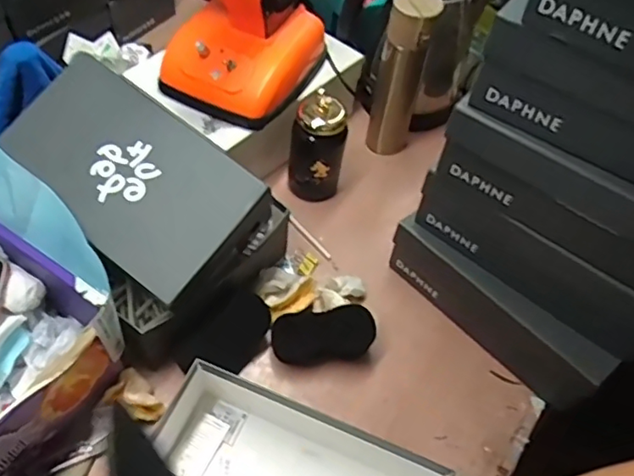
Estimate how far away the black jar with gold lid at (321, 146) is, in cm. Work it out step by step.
Opposite edges: (326, 93), (305, 201)
Actual size ≈ 15.7 cm
Size in pixels = √((326 - 305)² + (201 - 93)²) = 110 px
Focal length ≈ 580 px
Distance = focal length × actual size / size in pixels = 580 × 15.7 / 110 = 82.8 cm
